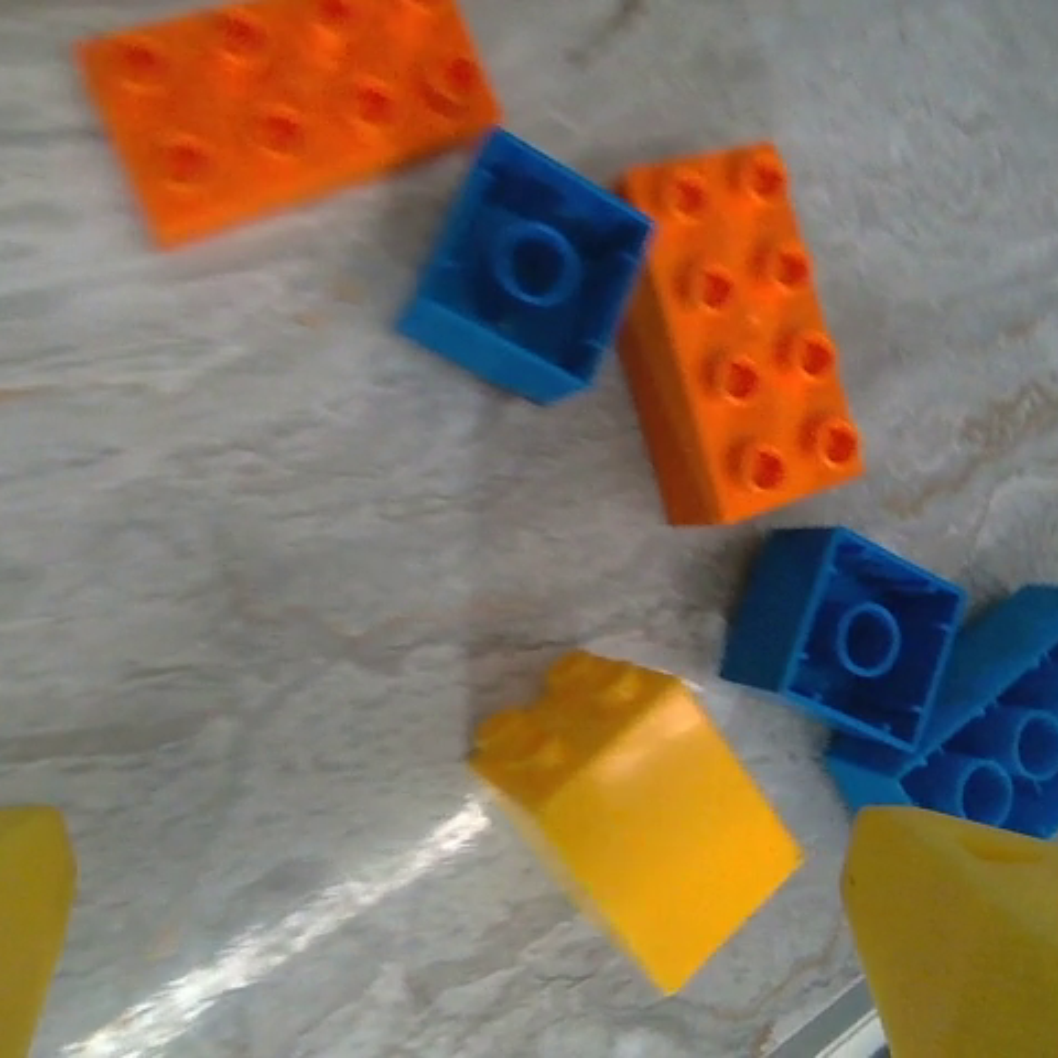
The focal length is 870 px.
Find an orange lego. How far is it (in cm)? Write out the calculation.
Location: (726, 347)
Edges: (675, 162), (771, 508)
Span in the image = √((771 - 675)² + (508 - 162)²) = 359 px
Real span ≈ 6.2 cm
Distance from the camera = focal length · real span / span in the image = 870 · 6.2 / 359 = 15.0 cm
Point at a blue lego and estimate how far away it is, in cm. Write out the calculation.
Location: (530, 274)
Edges: (482, 378), (578, 175)
Span in the image = √((578 - 482)² + (378 - 175)²) = 225 px
Real span ≈ 3.6 cm
Distance from the camera = focal length · real span / span in the image = 870 · 3.6 / 225 = 13.9 cm
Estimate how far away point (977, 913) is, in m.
0.07
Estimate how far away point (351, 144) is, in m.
0.14
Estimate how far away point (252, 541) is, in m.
0.15
